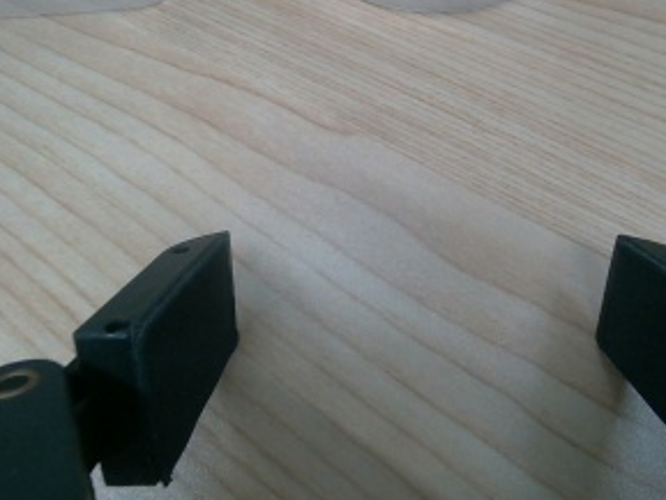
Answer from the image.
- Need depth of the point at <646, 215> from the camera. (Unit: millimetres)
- 113 millimetres
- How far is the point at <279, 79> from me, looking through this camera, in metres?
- 0.139 metres
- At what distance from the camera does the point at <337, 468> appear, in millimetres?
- 93 millimetres
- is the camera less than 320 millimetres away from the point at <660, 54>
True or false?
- True
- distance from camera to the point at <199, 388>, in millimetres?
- 76 millimetres
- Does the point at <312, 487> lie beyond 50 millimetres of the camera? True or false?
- True
